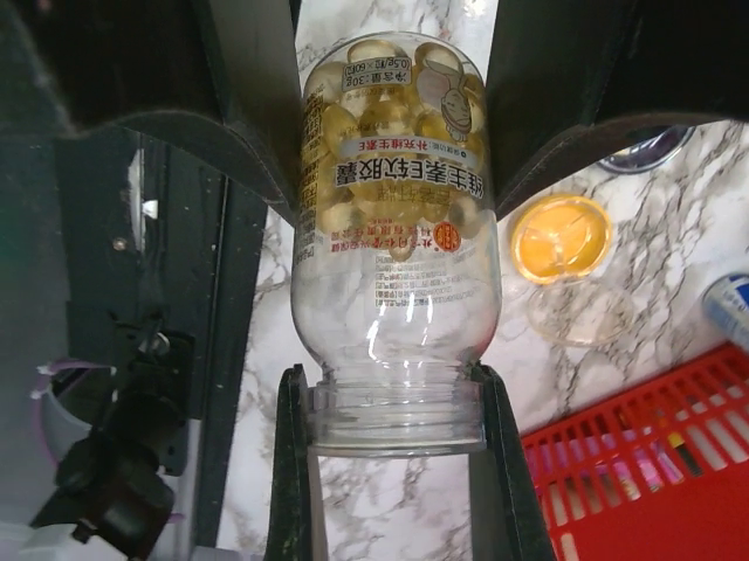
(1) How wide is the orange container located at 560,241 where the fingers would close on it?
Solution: 3.0in
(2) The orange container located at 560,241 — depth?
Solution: 14.0in
